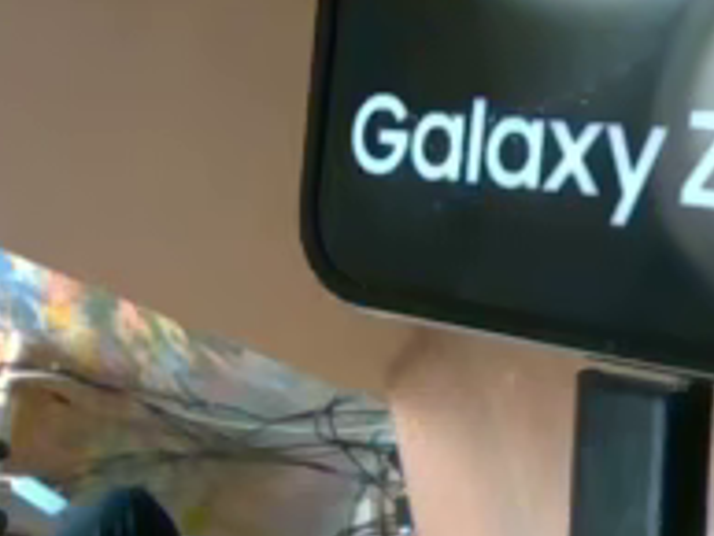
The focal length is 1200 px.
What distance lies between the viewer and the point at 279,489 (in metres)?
2.630

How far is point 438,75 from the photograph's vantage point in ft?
0.310

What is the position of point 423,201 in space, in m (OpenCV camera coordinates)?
(0.005, -0.005, 0.095)

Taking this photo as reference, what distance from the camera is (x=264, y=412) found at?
2.578m

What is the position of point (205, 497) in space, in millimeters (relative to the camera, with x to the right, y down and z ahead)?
(-288, 464, 2605)

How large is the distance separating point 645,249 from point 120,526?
173.4 cm

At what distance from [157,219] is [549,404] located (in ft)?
0.932

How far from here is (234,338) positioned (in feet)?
2.700

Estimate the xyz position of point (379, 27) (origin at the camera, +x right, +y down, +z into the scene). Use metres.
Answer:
(0.002, -0.019, 0.099)

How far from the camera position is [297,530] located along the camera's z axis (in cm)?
266.0

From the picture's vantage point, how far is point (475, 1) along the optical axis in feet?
0.302

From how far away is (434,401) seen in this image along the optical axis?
778 mm

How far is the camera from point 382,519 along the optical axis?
2.596 metres

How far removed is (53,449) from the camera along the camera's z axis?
8.106ft
